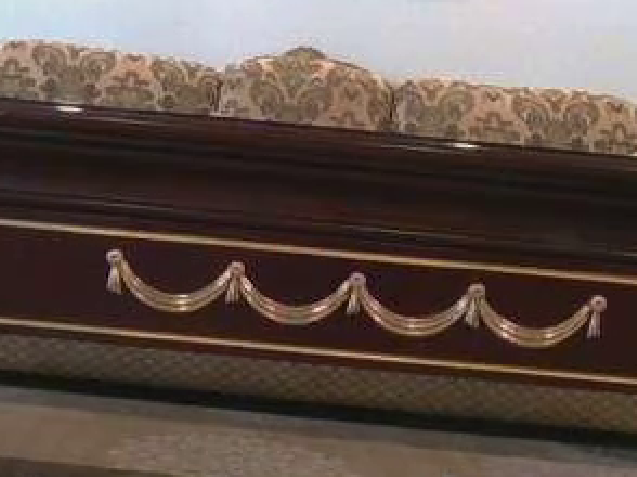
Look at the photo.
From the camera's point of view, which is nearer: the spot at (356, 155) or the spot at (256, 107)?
The spot at (356, 155)

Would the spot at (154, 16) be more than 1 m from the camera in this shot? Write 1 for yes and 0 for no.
1

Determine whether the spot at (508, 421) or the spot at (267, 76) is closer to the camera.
The spot at (508, 421)

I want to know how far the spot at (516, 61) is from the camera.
3.00 m

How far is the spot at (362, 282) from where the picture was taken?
0.79 m

